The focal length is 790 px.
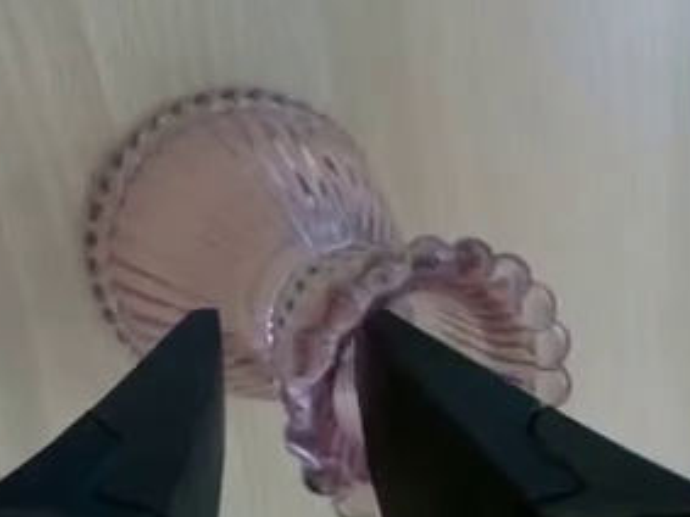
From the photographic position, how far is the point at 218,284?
0.145 metres

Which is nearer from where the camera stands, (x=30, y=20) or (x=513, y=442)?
(x=513, y=442)

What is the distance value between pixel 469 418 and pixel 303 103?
0.380ft

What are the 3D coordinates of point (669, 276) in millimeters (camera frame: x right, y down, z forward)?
(87, 5, 231)

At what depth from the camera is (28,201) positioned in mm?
161

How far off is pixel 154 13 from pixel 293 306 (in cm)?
8.0

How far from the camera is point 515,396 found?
0.271ft

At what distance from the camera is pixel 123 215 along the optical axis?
0.162 meters

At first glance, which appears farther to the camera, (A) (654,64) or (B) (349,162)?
(A) (654,64)

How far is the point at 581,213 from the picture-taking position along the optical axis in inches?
8.47

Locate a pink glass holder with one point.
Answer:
(247, 235)

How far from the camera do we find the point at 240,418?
19.1 centimetres

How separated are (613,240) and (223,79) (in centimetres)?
11.4

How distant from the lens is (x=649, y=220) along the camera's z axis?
22.4cm

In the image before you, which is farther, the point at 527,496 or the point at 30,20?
the point at 30,20

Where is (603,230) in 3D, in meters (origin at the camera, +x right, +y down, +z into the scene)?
(0.067, -0.008, 0.219)

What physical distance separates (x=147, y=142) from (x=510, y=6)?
9.4cm

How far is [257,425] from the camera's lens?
193 millimetres
